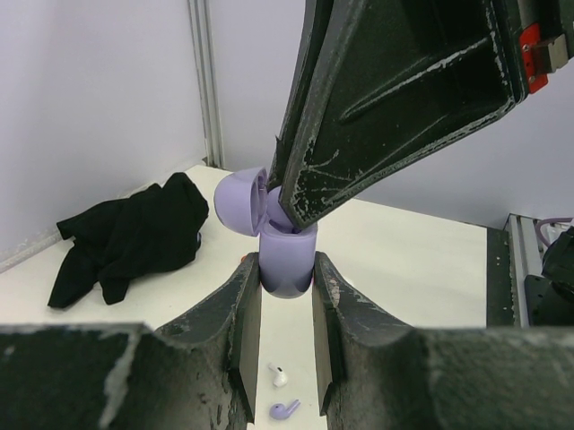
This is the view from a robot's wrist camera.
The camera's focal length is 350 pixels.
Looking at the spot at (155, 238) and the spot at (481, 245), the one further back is the spot at (481, 245).
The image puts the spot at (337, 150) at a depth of 11.2 cm.
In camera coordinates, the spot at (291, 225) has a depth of 12.1 cm.
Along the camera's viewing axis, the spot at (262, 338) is 45.0 cm out.
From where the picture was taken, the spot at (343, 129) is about 11.0 cm away.
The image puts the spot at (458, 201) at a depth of 75.4 cm.
